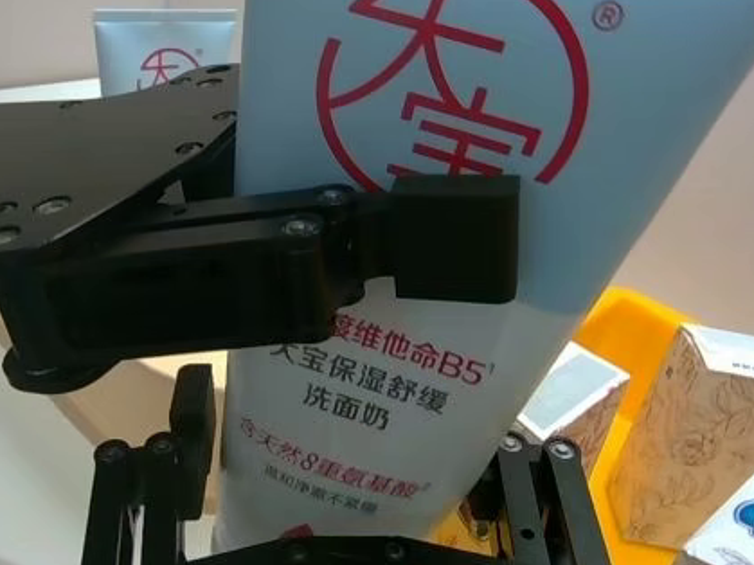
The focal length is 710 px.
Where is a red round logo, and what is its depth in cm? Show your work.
Position in the image: (434, 92)
Edges: (316, 79), (588, 67)
Size in pixels = √((588 − 316)² + (79 − 67)²) = 272 px
True size ≈ 3.5 cm
Depth = focal length × true size ÷ size in pixels = 710 × 3.5 ÷ 272 = 9.1 cm
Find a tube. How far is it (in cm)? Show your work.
Position in the image: (146, 47)
Edges: (98, 52), (229, 52)
Size in pixels = 229 − 98 = 131 px
True size ≈ 6.9 cm
Depth = focal length × true size ÷ size in pixels = 710 × 6.9 ÷ 131 = 37.4 cm
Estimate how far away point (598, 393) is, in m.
0.253
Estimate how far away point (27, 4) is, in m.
0.718
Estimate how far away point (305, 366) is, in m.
0.123
